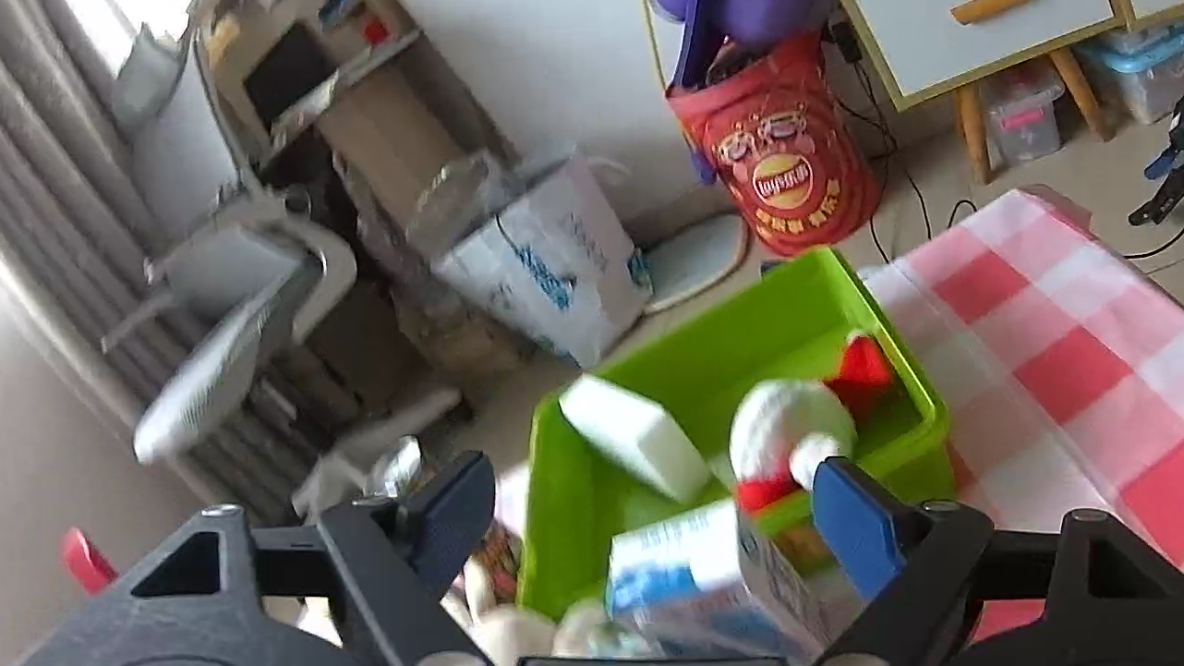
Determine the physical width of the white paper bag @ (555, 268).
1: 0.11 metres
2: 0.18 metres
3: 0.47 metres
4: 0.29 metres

4

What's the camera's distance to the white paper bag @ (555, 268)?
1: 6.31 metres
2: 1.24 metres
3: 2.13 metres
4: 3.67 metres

2

